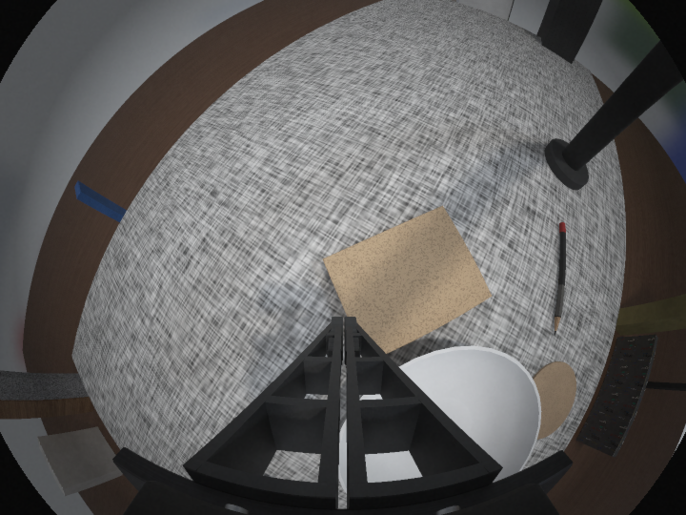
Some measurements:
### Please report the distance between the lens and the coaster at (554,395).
That's 0.170 meters.

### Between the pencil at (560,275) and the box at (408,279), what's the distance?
I'd say 0.208 meters.

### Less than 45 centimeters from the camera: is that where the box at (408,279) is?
yep

